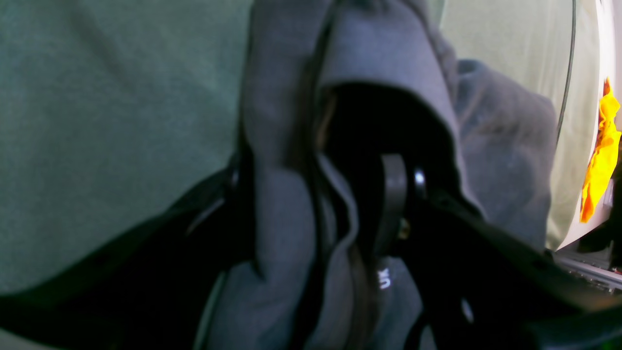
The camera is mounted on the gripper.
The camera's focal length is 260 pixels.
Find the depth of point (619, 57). 474 mm
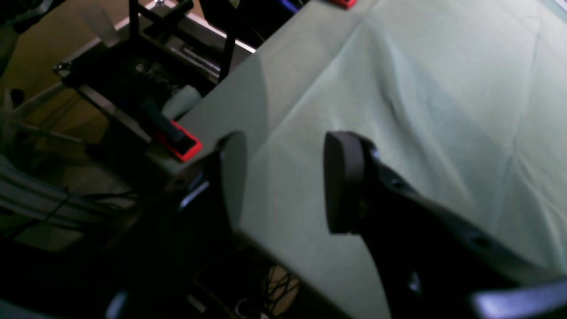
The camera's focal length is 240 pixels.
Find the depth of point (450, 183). 255 mm
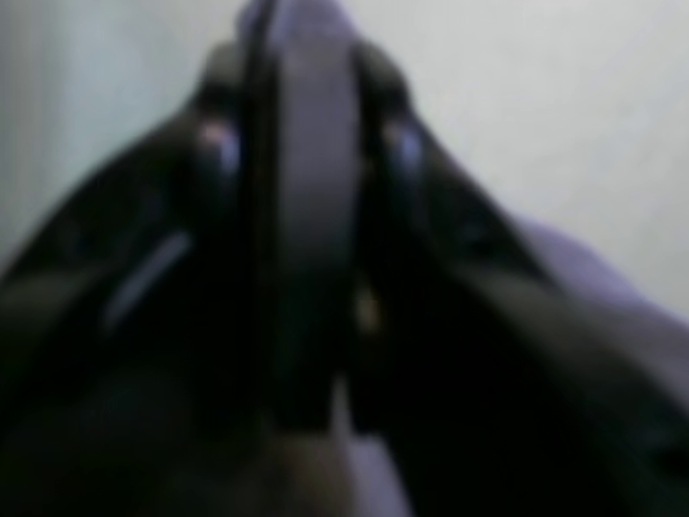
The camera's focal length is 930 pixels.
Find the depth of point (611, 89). 233 mm
